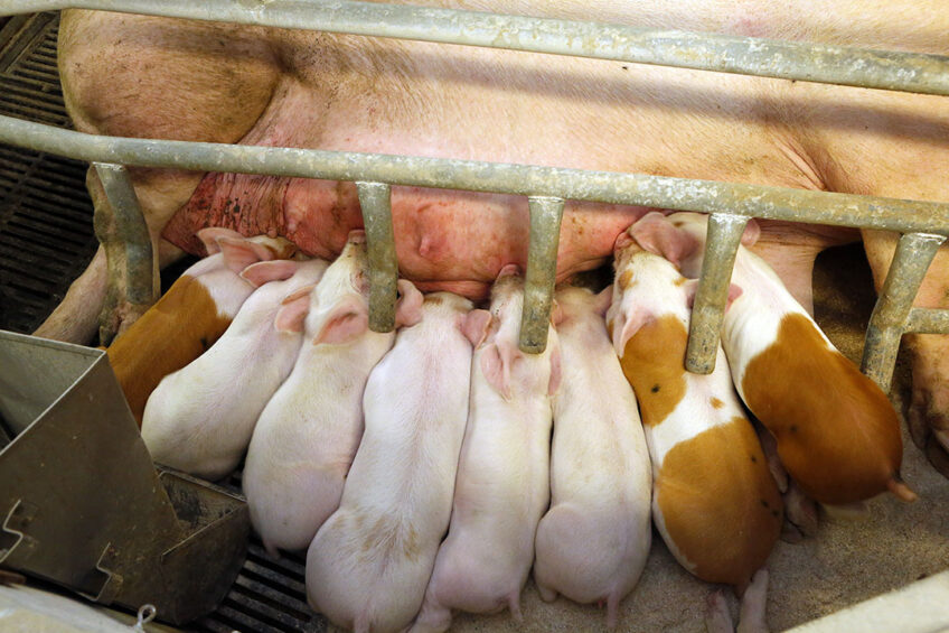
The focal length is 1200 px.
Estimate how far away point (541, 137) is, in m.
1.310
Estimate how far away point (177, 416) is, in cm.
123.8
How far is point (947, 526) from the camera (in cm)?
123.0
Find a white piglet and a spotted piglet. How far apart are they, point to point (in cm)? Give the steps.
White piglet: pixel (594, 466), depth ≈ 120.4 cm
Spotted piglet: pixel (691, 428), depth ≈ 121.9 cm
Gap in the image plane ≈ 10.6 cm
Depth gap = 121.9 - 120.4 = 1.5 cm
Distance = sqrt(gap in the image plane^2 + depth gap^2) = sqrt(10.6^2 + 1.5^2) = 10.7 cm
